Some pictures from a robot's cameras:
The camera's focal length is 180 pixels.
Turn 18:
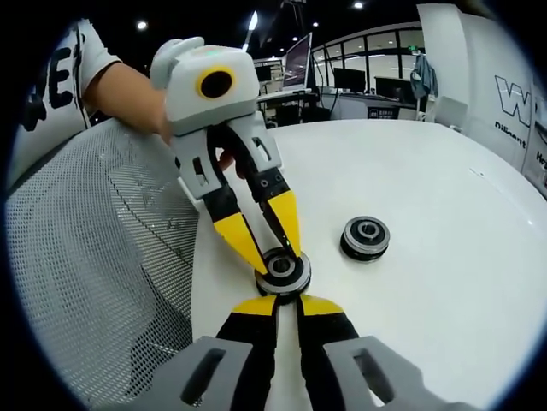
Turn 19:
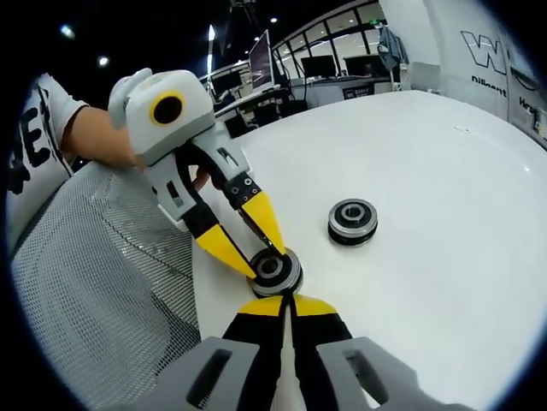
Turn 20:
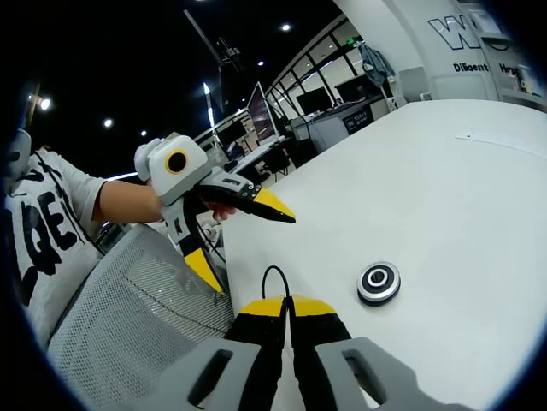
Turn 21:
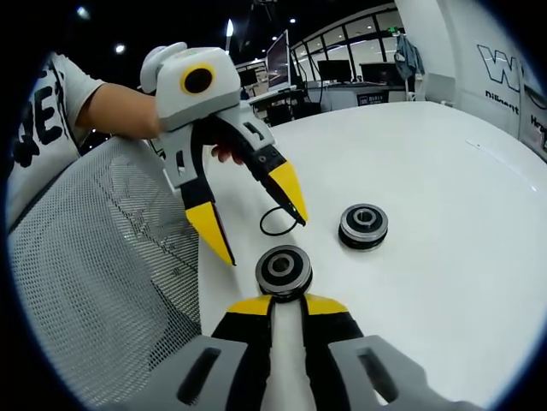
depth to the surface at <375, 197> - 7.3 inches
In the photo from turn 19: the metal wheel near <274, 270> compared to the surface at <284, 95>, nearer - the metal wheel near <274, 270>
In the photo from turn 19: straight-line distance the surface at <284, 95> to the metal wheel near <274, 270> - 27.3 inches
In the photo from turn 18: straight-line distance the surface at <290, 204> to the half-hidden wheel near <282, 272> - 2.0 inches
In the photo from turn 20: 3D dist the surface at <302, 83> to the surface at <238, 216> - 170.7 inches
